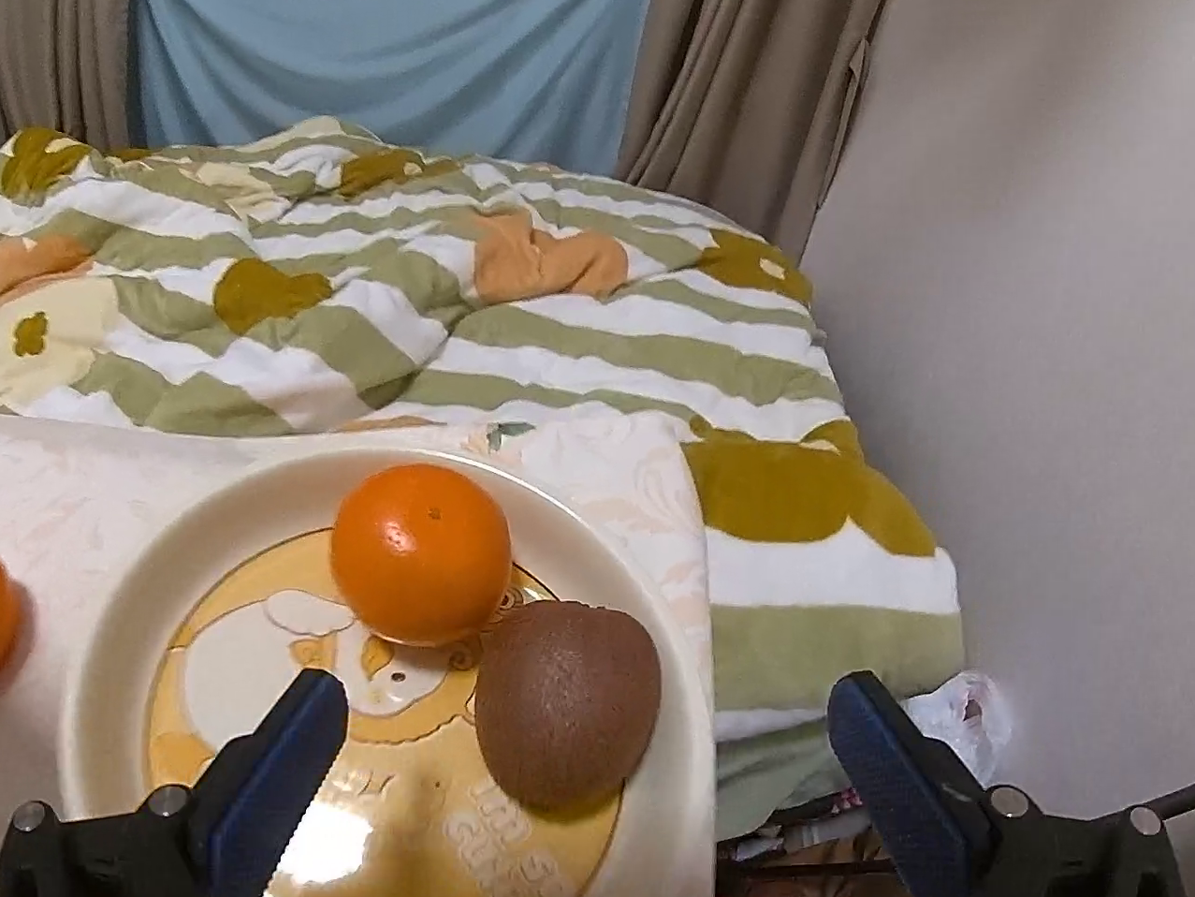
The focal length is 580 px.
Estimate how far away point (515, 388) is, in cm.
57.0
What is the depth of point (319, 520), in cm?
20.2
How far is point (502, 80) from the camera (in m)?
1.036
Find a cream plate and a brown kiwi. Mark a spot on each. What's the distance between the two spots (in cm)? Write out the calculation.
Cream plate: at (115, 661), depth ≈ 13.7 cm
Brown kiwi: at (568, 704), depth ≈ 14.8 cm
Gap across the image ≈ 14.9 cm
Depth gap = 14.8 − 13.7 = 1.1 cm
Total distance = √(gap across the image² + depth gap²) = √(14.9² + 1.1²) = 14.9 cm
